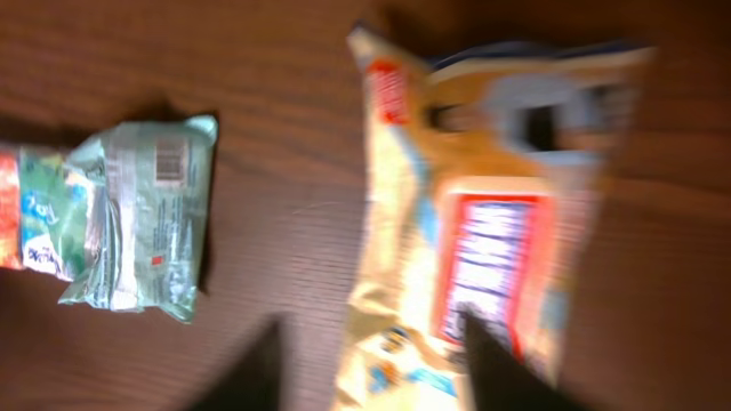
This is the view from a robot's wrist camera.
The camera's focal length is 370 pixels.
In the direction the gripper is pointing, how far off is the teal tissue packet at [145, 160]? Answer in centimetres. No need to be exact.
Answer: around 11 cm
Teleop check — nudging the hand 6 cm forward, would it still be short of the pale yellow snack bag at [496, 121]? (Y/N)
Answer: Y
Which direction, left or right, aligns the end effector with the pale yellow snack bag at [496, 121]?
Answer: right
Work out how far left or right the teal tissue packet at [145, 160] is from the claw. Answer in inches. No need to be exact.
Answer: 4 in left
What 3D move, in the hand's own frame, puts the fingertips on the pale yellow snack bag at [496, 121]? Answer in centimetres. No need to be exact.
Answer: 5 cm right, 4 cm up, 8 cm forward
